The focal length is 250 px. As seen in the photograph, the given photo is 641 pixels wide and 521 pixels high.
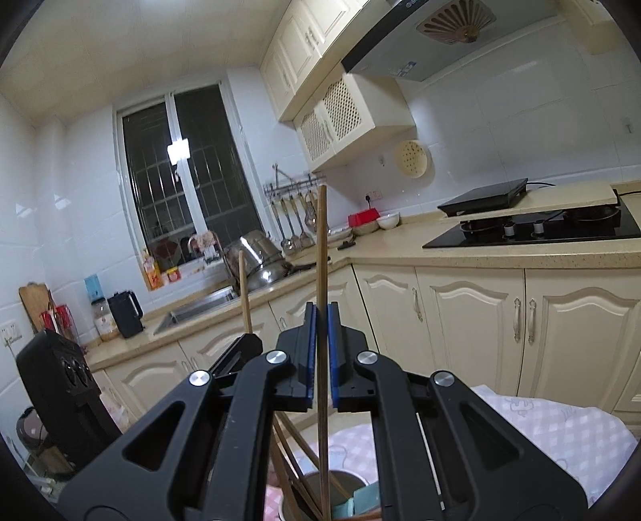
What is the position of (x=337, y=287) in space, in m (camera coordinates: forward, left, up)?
(1.143, -0.066, -0.192)

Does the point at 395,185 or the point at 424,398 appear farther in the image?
the point at 395,185

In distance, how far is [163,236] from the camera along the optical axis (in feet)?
4.466

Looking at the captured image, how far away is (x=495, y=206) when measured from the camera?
60.4cm

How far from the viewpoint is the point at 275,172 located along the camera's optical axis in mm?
1621

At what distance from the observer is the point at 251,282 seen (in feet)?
3.812

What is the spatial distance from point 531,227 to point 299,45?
140.1 centimetres

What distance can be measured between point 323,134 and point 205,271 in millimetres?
1115

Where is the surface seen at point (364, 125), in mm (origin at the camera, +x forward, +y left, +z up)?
(1097, -203, 594)

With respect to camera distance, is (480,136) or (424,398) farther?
(480,136)

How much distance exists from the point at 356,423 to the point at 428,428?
4.106ft

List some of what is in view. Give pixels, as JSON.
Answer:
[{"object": "pink-checked cloth", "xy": [561, 425]}, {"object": "dark window", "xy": [184, 176]}, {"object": "holder", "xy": [353, 481]}, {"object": "black hob", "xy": [537, 231]}]

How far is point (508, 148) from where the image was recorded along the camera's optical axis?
789 mm

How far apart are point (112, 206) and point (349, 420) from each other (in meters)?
1.852

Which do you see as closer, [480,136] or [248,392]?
[248,392]

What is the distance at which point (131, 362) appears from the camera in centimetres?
71.3

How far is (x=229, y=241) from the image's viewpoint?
156.6cm

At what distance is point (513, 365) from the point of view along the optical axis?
52.3cm
